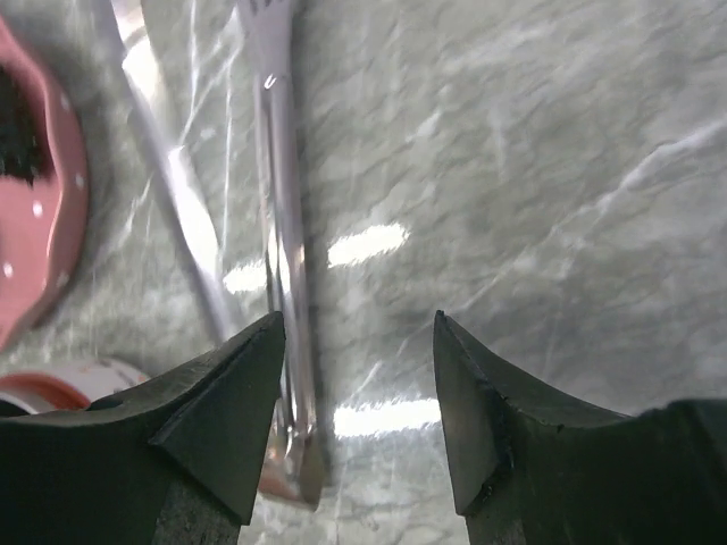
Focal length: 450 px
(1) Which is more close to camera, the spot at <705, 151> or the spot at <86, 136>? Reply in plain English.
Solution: The spot at <705, 151>, it seems.
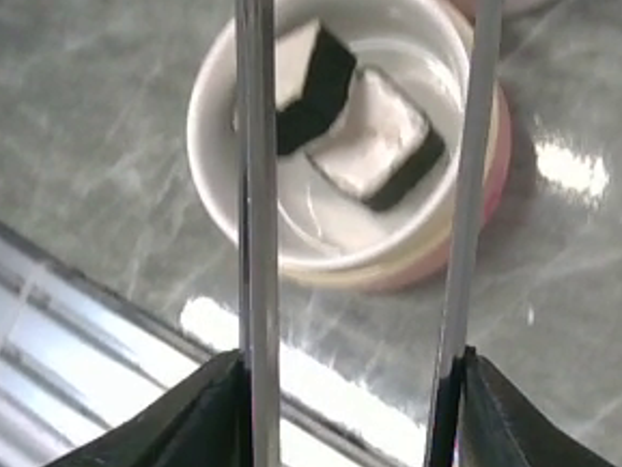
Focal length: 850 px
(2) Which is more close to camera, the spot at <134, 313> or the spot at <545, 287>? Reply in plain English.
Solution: The spot at <545, 287>, it seems.
